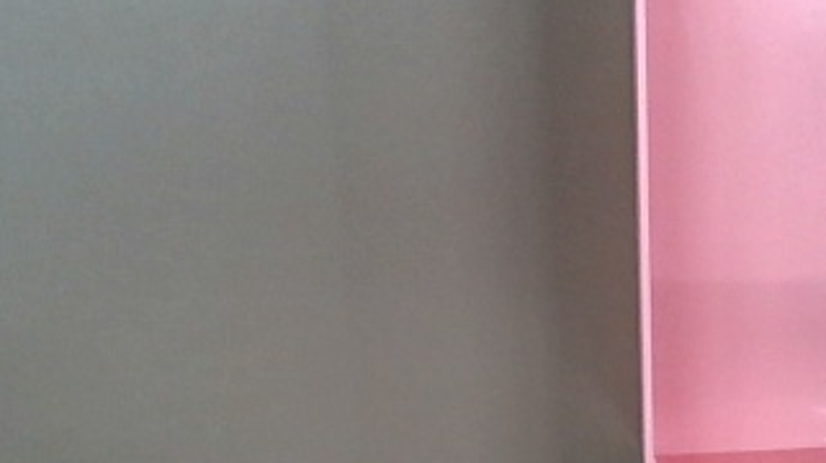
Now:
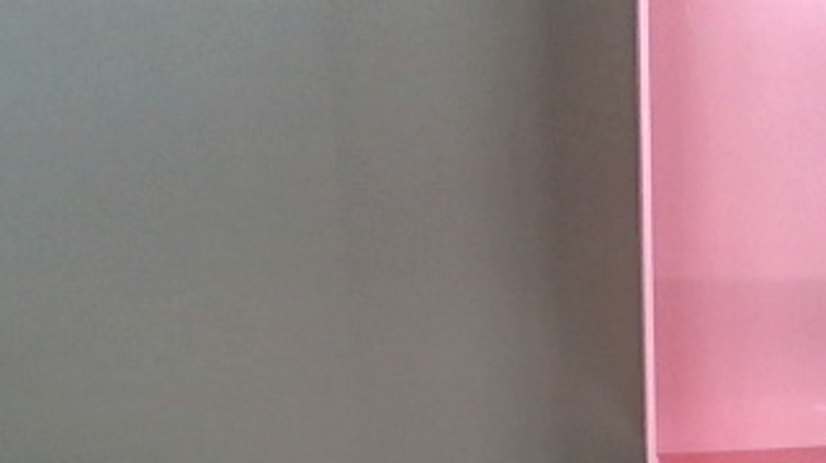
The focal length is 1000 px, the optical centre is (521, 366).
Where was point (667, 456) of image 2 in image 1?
[664, 457]
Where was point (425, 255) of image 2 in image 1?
[424, 258]
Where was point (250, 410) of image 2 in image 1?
[249, 411]
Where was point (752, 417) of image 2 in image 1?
[749, 419]
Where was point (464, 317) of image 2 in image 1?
[462, 319]
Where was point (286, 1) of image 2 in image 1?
[285, 4]
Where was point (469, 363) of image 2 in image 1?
[467, 365]
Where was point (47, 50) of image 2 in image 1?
[47, 53]
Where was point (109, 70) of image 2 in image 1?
[109, 73]
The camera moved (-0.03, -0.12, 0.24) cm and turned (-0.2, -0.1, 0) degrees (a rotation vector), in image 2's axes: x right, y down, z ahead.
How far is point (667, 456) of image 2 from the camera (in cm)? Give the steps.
Match in image 1: (664, 457)
Lens distortion: small
Without the rotation = (664, 457) rotated by (0.2, 0.1, 0) degrees = (666, 454)
Parallax in y = 454 - 456 = -2 px, too small to triangulate
Estimated depth ≈ 60.6 cm
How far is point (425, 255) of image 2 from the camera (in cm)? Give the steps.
Match in image 1: (424, 258)
Lens distortion: small
Without the rotation = (424, 258) rotated by (0.2, 0.1, 0) degrees = (426, 254)
Parallax in x = 426 - 425 = 1 px, too small to triangulate
Estimated depth ≈ 57.8 cm
